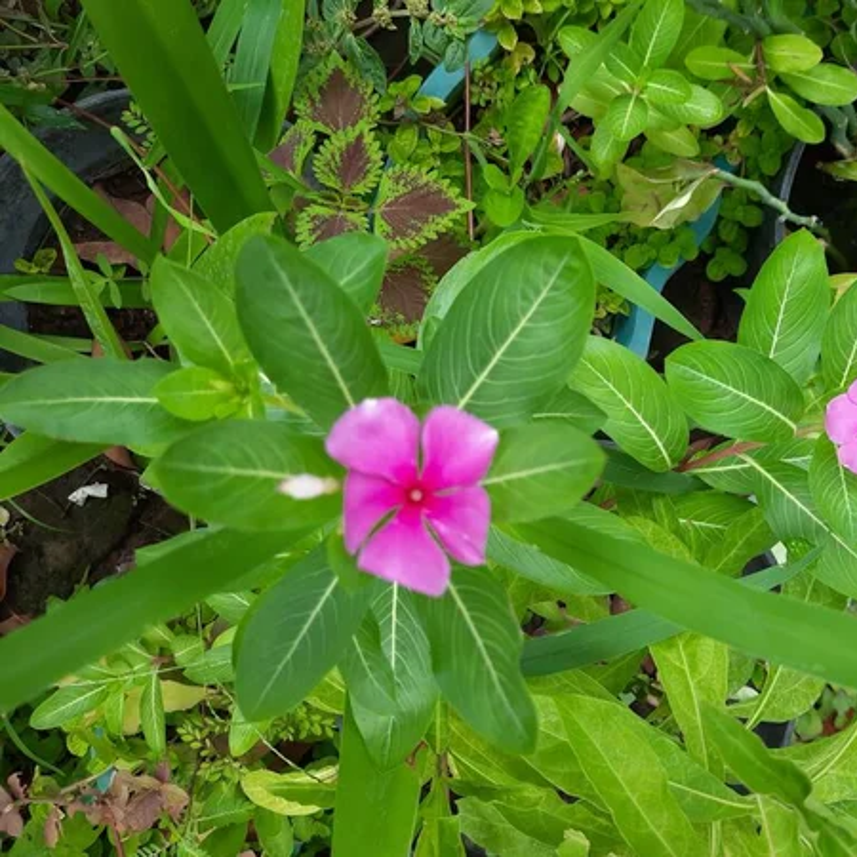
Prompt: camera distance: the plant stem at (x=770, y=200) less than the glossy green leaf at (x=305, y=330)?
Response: No.

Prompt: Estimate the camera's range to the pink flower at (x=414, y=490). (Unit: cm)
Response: Estimated at 35.0 cm.

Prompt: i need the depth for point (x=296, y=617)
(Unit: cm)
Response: I'd estimate 38.3 cm.

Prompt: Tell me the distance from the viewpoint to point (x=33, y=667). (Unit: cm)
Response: 34.1 cm, roughly.

